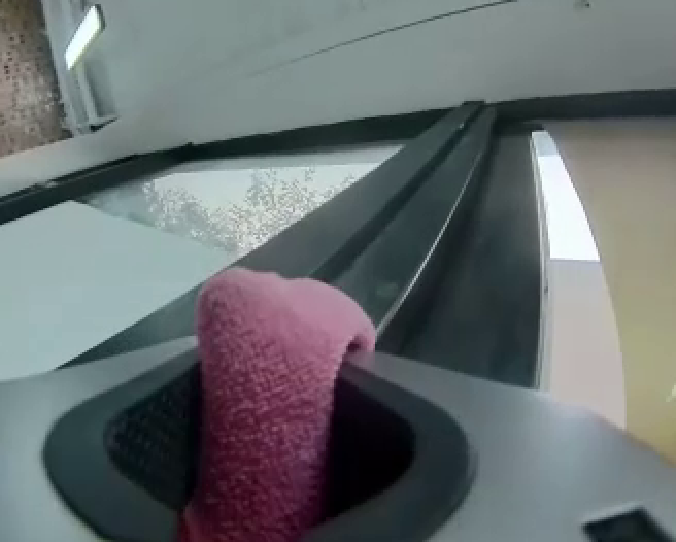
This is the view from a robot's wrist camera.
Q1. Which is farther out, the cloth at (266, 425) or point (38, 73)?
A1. Point (38, 73).

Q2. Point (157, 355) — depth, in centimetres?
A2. 8.9 cm.

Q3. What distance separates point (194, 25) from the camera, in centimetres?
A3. 132.2 cm.

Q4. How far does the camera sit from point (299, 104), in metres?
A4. 1.203 m.

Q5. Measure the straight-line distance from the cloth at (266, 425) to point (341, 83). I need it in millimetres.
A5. 1243 mm.

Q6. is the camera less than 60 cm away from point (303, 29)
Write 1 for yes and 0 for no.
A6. 0

